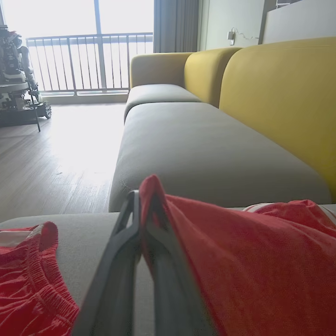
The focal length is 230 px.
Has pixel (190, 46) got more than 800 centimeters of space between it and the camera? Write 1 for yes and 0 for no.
0

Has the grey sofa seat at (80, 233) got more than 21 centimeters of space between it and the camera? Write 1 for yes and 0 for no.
1

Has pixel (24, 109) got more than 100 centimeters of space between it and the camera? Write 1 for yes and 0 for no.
1

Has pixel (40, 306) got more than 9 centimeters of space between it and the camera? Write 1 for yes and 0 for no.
1

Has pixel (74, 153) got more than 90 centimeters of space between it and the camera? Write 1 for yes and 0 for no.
1

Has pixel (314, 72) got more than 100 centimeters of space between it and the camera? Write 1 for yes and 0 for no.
0

